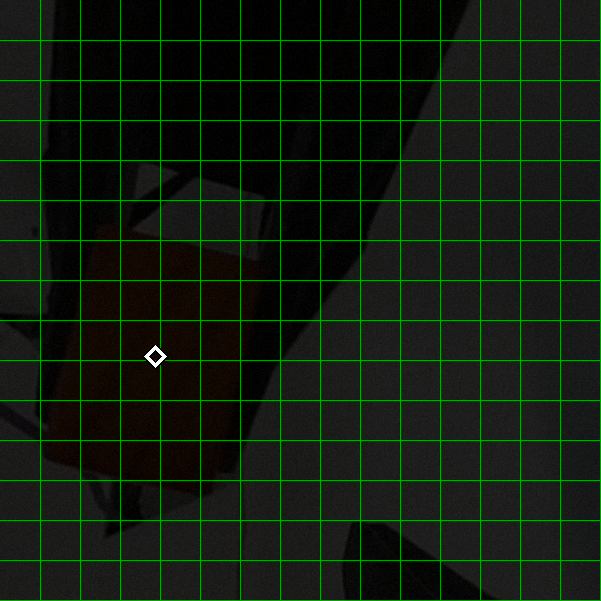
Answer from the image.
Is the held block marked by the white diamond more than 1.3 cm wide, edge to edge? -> yes
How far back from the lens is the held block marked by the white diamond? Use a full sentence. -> The photo places the held block marked by the white diamond at a depth of 16.5 cm.
